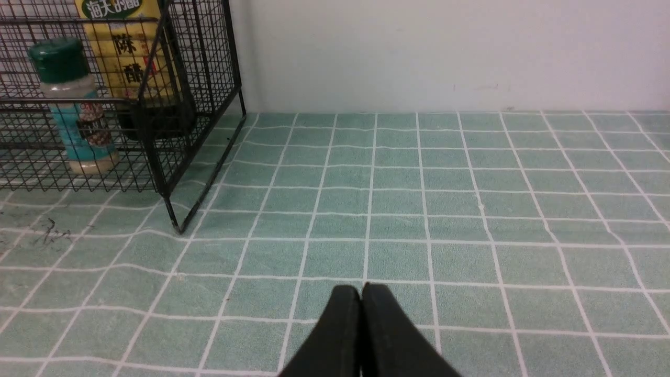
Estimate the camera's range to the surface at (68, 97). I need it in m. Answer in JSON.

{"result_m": 0.355}

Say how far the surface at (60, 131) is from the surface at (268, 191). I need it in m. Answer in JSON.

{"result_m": 0.180}

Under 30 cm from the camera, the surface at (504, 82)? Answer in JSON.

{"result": false}

